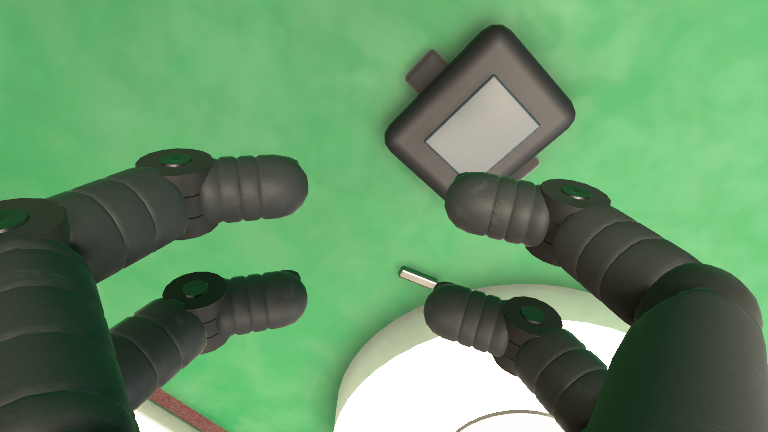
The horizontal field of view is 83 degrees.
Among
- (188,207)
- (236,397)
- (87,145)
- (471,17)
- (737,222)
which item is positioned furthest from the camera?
(236,397)

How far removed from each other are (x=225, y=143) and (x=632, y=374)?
0.796 feet

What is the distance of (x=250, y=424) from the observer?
0.382 metres

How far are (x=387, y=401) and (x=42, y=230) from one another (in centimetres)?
28.2

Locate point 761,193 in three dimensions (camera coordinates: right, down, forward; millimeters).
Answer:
(232, -14, 267)

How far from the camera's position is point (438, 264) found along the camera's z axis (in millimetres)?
296

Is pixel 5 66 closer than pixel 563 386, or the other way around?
pixel 563 386

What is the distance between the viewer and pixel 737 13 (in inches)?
8.61

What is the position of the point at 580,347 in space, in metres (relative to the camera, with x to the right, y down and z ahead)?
(0.050, 0.034, 0.111)

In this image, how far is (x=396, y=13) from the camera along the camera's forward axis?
8.67 inches

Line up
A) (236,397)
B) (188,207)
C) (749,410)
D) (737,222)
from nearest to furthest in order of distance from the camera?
(749,410) < (188,207) < (737,222) < (236,397)

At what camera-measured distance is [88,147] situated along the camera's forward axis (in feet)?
0.844

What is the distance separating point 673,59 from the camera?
0.230 metres

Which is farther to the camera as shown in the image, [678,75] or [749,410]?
[678,75]

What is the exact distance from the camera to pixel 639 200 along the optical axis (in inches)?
10.66

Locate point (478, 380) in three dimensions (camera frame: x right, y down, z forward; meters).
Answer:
(0.065, 0.114, 0.301)

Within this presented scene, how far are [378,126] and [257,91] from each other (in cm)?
6.9

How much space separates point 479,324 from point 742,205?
25.2 centimetres

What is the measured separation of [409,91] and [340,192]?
0.244ft

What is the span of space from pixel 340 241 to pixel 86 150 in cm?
16.1

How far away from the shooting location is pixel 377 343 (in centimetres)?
31.8

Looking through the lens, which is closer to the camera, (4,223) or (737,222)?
(4,223)

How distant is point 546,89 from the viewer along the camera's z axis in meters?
0.217
